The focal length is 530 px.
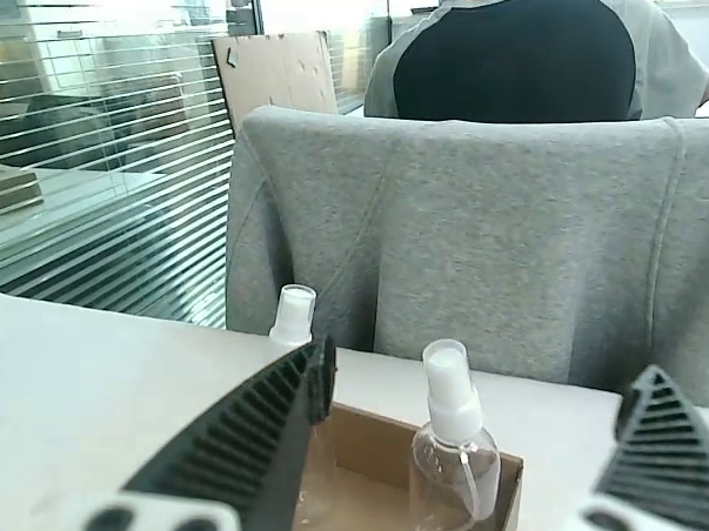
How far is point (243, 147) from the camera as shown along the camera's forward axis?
1.748ft

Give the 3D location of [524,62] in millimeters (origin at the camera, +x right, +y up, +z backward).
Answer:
(204, 242, -629)

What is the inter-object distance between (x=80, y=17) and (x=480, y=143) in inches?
32.36

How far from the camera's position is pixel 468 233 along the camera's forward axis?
0.43m

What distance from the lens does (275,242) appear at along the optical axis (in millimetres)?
588

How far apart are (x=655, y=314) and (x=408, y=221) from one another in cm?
21.5

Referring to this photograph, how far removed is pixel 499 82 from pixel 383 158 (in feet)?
0.96

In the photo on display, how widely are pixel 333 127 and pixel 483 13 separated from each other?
1.097ft

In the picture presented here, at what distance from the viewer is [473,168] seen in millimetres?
403

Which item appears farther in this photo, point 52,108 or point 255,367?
point 52,108

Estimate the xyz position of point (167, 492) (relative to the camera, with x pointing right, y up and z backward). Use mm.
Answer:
(-28, -34, -79)

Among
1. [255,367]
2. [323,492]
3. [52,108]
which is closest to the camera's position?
[323,492]

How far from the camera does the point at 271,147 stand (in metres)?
0.51

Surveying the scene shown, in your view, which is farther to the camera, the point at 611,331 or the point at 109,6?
the point at 109,6

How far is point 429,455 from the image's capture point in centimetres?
24.8

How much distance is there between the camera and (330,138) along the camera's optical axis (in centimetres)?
45.3

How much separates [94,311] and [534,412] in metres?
0.46

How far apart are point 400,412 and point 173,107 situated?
929 mm

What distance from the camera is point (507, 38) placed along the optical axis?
0.64 meters

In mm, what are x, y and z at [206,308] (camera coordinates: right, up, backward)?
(-345, -100, -1248)

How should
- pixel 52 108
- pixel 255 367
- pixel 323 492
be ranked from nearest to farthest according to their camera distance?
1. pixel 323 492
2. pixel 255 367
3. pixel 52 108

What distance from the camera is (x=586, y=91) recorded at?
0.62 metres
